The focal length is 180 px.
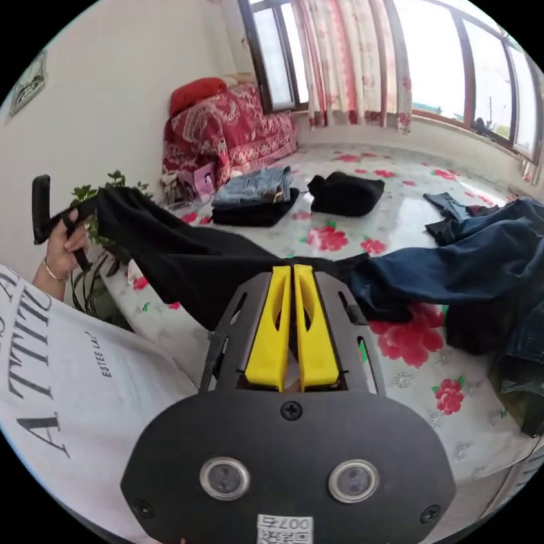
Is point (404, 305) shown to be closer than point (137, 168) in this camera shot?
Yes

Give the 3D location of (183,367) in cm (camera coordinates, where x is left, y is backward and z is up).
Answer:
(26.8, -46.6, -28.4)

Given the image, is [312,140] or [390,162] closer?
[390,162]

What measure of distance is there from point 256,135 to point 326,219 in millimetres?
1195

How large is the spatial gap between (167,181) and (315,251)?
1455mm

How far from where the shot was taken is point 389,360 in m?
0.37

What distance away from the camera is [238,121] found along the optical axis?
1.19 meters

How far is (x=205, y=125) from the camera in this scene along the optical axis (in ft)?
3.44

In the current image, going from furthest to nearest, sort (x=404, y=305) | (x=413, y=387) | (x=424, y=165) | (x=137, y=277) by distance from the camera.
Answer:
(x=424, y=165) > (x=137, y=277) > (x=404, y=305) > (x=413, y=387)

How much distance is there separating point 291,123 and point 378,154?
1.05 m

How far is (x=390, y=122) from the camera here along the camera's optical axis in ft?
4.11

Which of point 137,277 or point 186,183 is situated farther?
point 186,183

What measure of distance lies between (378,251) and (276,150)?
1553 mm

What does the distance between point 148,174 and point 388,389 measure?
2.05 m

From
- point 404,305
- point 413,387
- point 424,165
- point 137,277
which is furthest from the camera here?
point 424,165

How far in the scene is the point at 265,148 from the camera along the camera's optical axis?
1.50 metres

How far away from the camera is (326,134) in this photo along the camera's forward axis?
1719 mm

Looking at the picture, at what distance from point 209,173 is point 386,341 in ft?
5.00

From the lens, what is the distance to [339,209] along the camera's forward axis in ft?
2.65

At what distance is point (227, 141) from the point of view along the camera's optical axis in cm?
117.1

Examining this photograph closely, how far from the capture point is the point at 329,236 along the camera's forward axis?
741 millimetres

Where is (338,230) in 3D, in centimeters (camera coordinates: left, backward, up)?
(-29.2, -75.2, 18.0)

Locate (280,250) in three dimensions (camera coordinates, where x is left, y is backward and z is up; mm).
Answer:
(-33, -742, 89)
